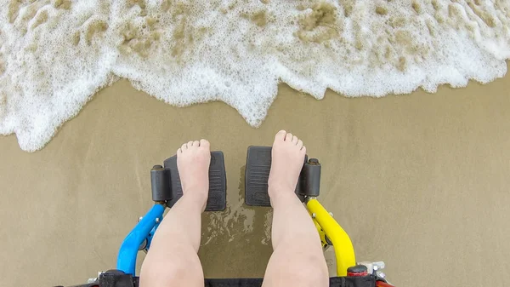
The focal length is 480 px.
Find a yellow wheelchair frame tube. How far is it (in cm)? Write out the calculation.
Location: (332, 235)
Opposite edges: (310, 198), (350, 266)
Size in the image = sqrt((350 - 310)**2 + (266 - 198)**2) = 79 px
Real size ~ 18.7 cm
Distance = focal length * real size / size in the image = 480 * 18.7 / 79 = 113.6 cm
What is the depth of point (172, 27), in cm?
146.4
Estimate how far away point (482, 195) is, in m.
1.40
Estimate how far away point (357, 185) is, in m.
1.39
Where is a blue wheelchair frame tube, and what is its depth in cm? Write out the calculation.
Location: (138, 239)
Opposite edges: (120, 269), (160, 204)
Size in the image = sqrt((160 - 120)**2 + (269 - 204)**2) = 76 px
Real size ~ 17.8 cm
Distance = focal length * real size / size in the image = 480 * 17.8 / 76 = 112.4 cm
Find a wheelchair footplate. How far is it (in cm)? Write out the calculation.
Location: (175, 190)
Opposite edges: (151, 182), (226, 183)
Size in the image = sqrt((226 - 151)**2 + (183 - 182)**2) = 75 px
Real size ~ 20.3 cm
Distance = focal length * real size / size in the image = 480 * 20.3 / 75 = 129.9 cm
